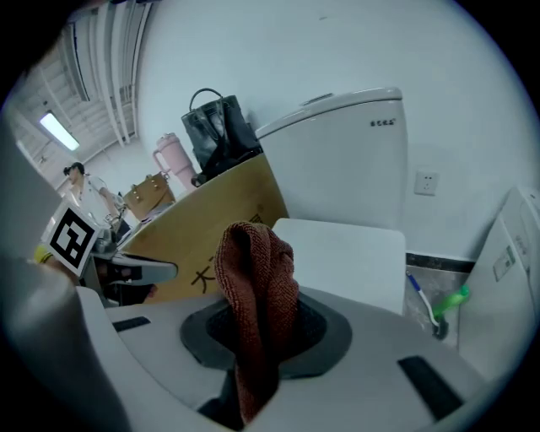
Question: Compute the depth of the rust-brown cloth at (x=257, y=296) in camera coordinates. [cm] Spell it out.
Answer: eight centimetres

Question: Tell me the distance from the viewpoint to the tank at (x=346, y=161). [cm] Spell it out.
Answer: twenty-four centimetres

Question: From this vantage point, how far off is the spot at (x=187, y=321) (cm)? Spell it out.
Answer: four centimetres

Question: Quick sanity check: the toilet at (x=342, y=257) more than 10 centimetres out from the camera? Reply YES or NO.
Answer: YES

Question: Say the depth of the spot at (x=250, y=147). [cm] Spell it out.
Answer: forty-five centimetres

Question: Checking: how far is the spot at (x=247, y=304) from my camera right now (cm)? Spell it out.
Answer: six centimetres

Question: What depth would a depth sensor at the camera report for the spot at (x=376, y=140) (cm)? Spell it out.
Answer: eighteen centimetres

Question: Compared to the spot at (x=353, y=271), how much farther from the lens is the spot at (x=164, y=234) (cm)? Spell it out.
Answer: five centimetres

